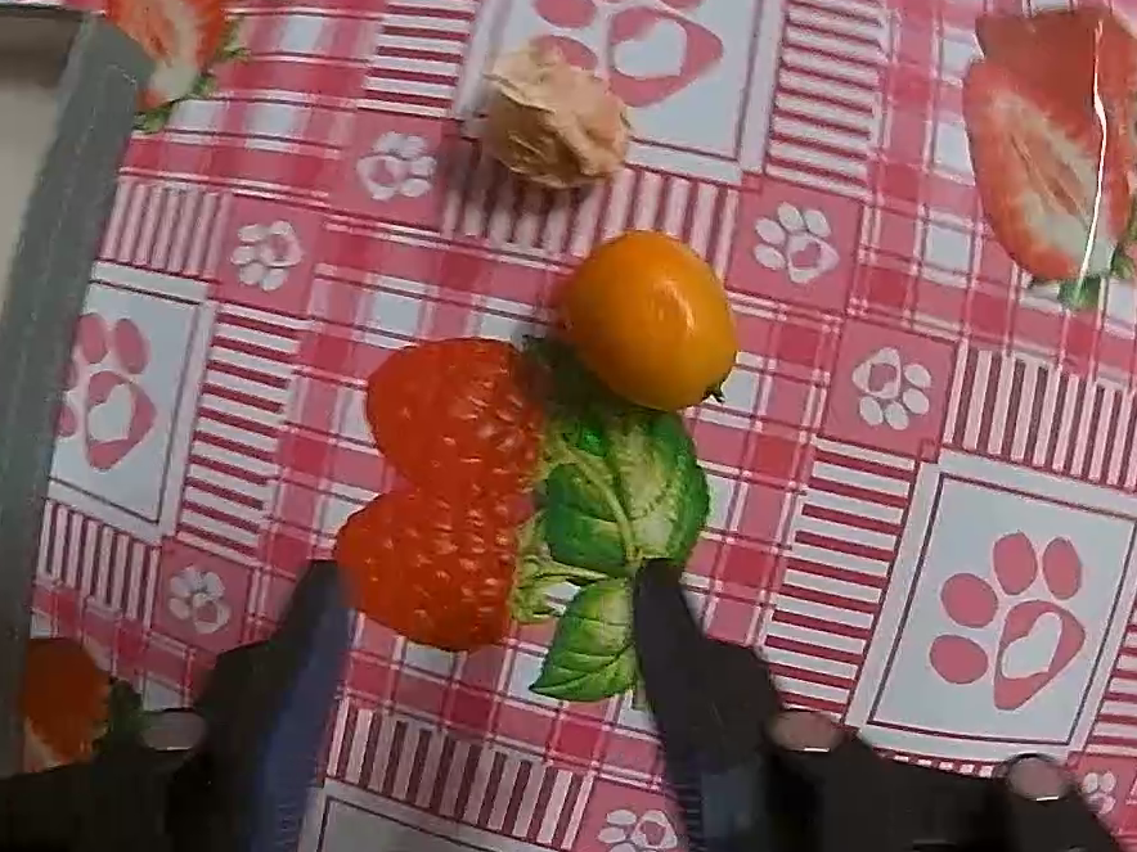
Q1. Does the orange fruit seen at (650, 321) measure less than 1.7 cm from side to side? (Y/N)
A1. N

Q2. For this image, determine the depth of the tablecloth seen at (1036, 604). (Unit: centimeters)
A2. The camera is 15.3 cm from the tablecloth seen at (1036, 604).

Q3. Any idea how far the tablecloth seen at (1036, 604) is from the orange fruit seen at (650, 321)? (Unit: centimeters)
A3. Straight line: 12.1 cm.

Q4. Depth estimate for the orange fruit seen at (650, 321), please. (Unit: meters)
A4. Roughly 0.152 m from the viewpoint.

